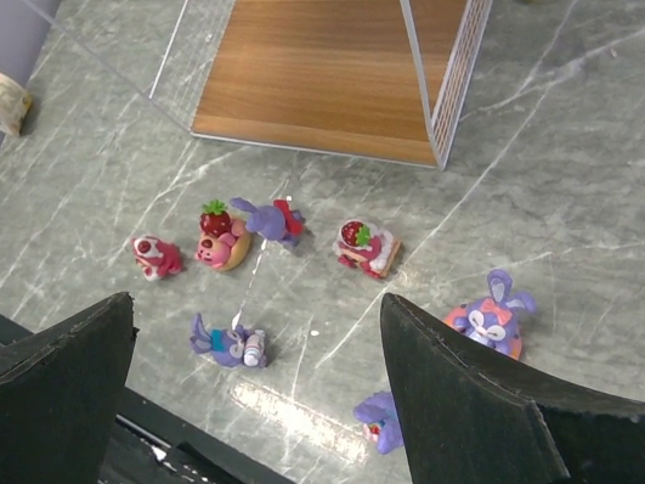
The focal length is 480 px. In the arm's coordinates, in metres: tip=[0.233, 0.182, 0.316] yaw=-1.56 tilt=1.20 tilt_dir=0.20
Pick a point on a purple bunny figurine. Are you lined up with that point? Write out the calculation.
Purple bunny figurine: at (278, 224)
Where the gripper would land if lowered vertically: (423, 356)
Offset right in the image ~ -0.115 m
Offset up in the image ~ 0.122 m
Image right, in the arm's axes = (cos(yaw), sin(yaw)) = (cos(-1.56), sin(-1.56)) = (0.011, -1.000)
Image up, in the arm's axes = (-sin(yaw), cos(yaw)) = (1.000, 0.011)
Move = offset right * image right + offset up * image up = -0.115 * (0.011, -1.000) + 0.122 * (1.000, 0.011) = (0.121, 0.116) m
Target = tip + move = (0.233, 0.182) + (0.121, 0.116) = (0.354, 0.298) m
Distance to move = sqrt(0.121**2 + 0.116**2) = 0.168 m
Lined up (within 0.02 m)? 0.168 >= 0.02, so no
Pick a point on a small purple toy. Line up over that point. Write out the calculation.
Small purple toy: at (235, 347)
Where the gripper would land if lowered vertically: (423, 356)
Offset right in the image ~ -0.161 m
Offset up in the image ~ 0.010 m
Image right, in the arm's axes = (cos(yaw), sin(yaw)) = (cos(-1.56), sin(-1.56)) = (0.011, -1.000)
Image up, in the arm's axes = (-sin(yaw), cos(yaw)) = (1.000, 0.011)
Move = offset right * image right + offset up * image up = -0.161 * (0.011, -1.000) + 0.010 * (1.000, 0.011) = (0.008, 0.161) m
Target = tip + move = (0.233, 0.182) + (0.008, 0.161) = (0.241, 0.343) m
Distance to move = sqrt(0.008**2 + 0.161**2) = 0.161 m
Lined up to begin with (within 0.02 m)? 0.161 >= 0.02, so no
